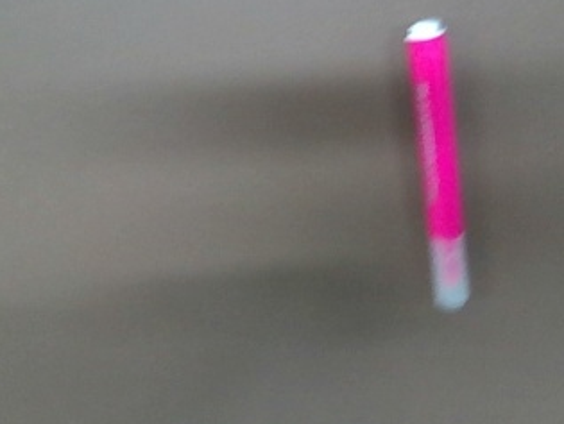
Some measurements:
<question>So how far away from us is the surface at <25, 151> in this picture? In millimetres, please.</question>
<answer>310</answer>
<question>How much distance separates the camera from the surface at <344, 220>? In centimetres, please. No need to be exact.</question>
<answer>32</answer>
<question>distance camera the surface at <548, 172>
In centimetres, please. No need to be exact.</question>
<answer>32</answer>
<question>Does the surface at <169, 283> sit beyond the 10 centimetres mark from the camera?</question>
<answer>Yes</answer>
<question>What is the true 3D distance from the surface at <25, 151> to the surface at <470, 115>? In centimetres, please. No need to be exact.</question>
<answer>20</answer>
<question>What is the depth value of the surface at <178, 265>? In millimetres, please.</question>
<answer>331</answer>
